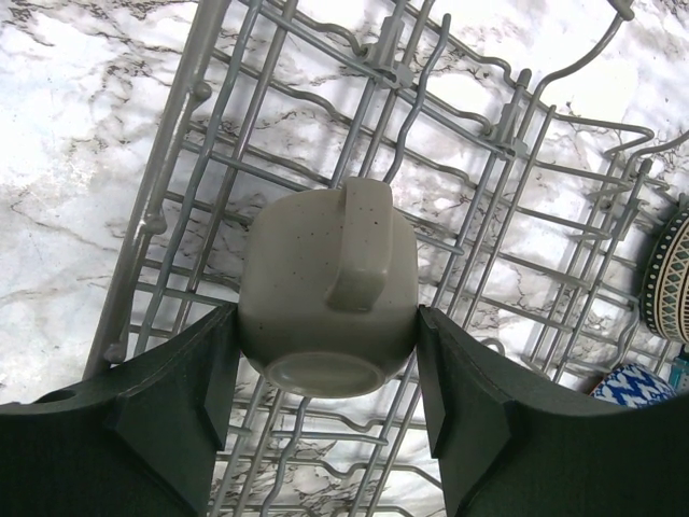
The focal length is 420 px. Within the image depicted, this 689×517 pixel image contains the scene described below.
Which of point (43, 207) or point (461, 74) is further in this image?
point (461, 74)

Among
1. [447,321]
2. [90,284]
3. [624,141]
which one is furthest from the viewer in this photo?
[624,141]

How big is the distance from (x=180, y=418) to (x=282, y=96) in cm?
14.3

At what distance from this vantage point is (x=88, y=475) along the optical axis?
0.061m

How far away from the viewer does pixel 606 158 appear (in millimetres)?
278

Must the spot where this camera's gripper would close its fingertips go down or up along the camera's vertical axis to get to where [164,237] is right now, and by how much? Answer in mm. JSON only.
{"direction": "up", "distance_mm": 30}

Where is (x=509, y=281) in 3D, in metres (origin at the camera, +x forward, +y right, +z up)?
(0.269, 0.103, -0.012)

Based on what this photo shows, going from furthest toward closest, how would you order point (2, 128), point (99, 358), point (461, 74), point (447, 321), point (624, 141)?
1. point (624, 141)
2. point (461, 74)
3. point (2, 128)
4. point (447, 321)
5. point (99, 358)

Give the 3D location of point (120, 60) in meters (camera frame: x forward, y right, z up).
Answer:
(0.158, -0.086, 0.077)

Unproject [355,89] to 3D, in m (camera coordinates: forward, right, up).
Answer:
(0.199, 0.004, 0.082)

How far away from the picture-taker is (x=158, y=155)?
0.285ft

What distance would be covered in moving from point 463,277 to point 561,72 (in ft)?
0.399

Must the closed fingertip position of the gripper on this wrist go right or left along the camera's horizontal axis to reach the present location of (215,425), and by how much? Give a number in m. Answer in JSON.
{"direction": "left", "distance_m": 0.029}

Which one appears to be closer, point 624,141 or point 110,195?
point 110,195

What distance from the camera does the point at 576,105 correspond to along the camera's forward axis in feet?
0.843

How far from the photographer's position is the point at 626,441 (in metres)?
0.044

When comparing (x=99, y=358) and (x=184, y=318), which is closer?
(x=99, y=358)

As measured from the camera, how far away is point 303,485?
0.240 metres

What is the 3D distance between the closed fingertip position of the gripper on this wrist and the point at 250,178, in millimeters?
78

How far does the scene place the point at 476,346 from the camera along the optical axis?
0.341 feet

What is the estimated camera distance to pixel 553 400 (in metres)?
0.068

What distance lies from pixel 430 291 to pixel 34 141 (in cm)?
19.5

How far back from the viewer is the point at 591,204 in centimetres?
28.3

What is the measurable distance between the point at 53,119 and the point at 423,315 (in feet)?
0.496

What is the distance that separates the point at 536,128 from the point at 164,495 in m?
0.254

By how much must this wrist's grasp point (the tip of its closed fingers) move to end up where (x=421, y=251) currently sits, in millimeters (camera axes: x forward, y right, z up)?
(86, 47, 26)

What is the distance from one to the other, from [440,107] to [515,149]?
0.048 metres
